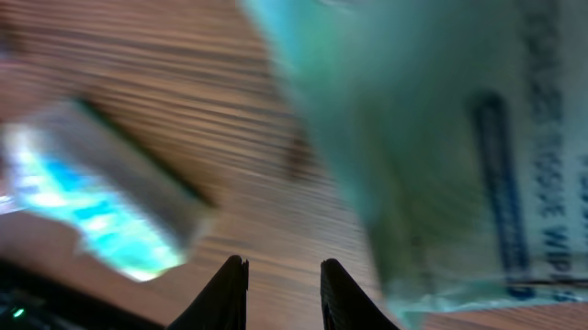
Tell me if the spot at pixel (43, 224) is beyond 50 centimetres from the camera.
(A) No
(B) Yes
(A)
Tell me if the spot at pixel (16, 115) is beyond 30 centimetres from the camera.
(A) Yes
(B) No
(B)
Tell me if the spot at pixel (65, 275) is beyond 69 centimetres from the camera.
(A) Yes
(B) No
(B)
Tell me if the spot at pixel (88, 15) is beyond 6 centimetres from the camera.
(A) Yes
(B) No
(A)
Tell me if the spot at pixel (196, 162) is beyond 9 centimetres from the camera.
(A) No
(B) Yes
(B)
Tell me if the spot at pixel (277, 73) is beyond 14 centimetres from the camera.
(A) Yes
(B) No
(B)
